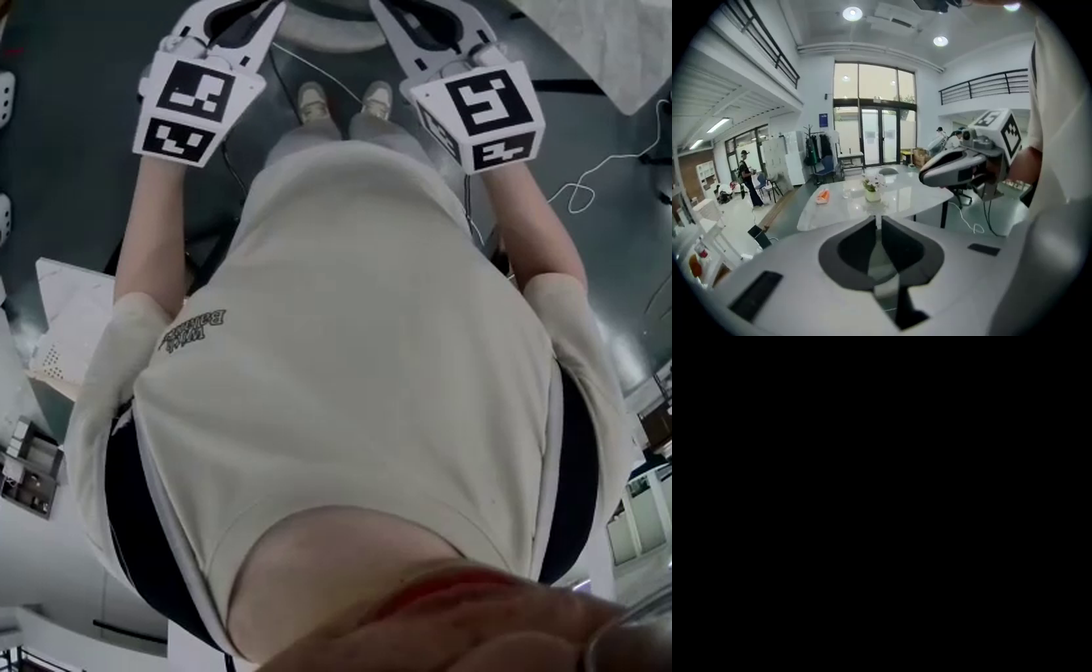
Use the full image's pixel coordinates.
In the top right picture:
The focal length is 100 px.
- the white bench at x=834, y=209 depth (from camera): 0.615 m
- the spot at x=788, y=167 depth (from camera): 2.404 m
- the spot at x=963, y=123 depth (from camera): 4.848 m
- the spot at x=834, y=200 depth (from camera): 0.710 m
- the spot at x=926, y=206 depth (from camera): 0.601 m
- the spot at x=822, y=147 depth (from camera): 2.756 m
